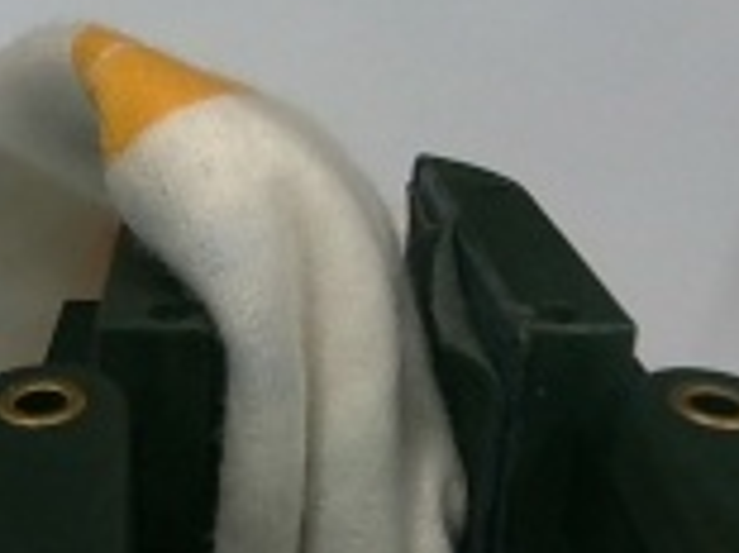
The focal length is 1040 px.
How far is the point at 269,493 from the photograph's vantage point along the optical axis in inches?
3.35

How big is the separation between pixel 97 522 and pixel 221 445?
23mm

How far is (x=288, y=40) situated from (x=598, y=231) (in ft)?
0.341

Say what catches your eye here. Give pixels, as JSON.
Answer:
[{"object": "cloth", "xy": [283, 264]}]

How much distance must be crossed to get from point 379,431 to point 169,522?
0.020 m

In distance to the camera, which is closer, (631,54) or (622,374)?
(622,374)

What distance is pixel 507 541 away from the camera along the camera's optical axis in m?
0.088

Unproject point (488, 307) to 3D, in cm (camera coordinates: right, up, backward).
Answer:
(1.0, -0.3, -8.9)

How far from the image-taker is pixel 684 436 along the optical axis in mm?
76

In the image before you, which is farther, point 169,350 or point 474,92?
point 474,92

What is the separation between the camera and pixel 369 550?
0.088 metres

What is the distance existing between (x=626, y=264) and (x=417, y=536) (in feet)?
0.579

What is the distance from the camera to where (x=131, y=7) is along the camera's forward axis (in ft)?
0.992

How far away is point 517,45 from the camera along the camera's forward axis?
307 millimetres

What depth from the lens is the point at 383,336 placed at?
9.4cm

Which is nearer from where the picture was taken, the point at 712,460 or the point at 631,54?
the point at 712,460

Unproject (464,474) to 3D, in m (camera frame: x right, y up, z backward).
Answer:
(0.008, -0.018, -0.094)

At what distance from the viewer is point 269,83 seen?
0.939ft
